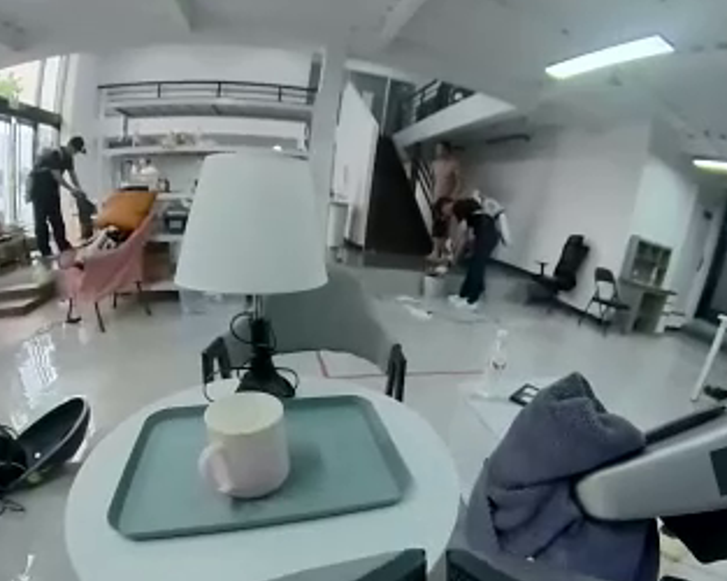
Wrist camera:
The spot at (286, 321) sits 107cm from the camera.
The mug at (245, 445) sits 33cm from the camera.
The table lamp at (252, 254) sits 44cm from the camera.
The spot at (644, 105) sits 318cm from the camera.
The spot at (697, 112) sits 274cm from the camera.
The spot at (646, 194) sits 362cm from the camera.
